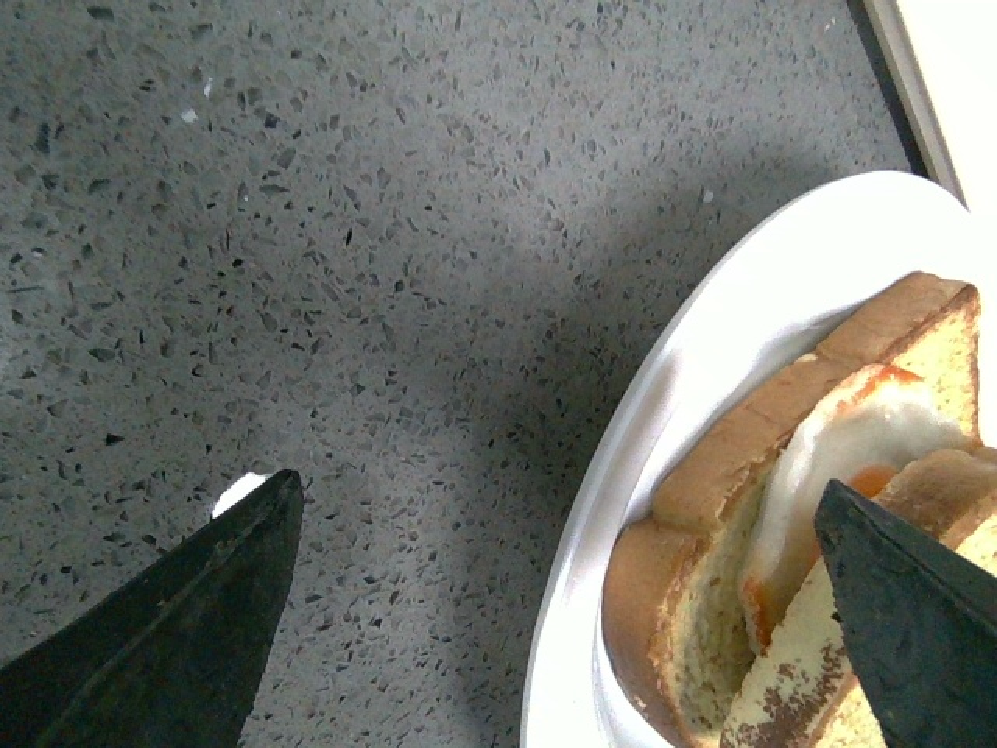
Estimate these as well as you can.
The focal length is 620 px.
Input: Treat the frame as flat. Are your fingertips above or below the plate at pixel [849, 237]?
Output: below
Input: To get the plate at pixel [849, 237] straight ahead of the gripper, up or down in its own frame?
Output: up
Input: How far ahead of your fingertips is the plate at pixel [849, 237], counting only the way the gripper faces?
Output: roughly 3 in
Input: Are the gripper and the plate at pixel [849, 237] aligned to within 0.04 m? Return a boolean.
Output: false
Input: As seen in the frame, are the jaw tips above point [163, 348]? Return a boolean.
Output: false
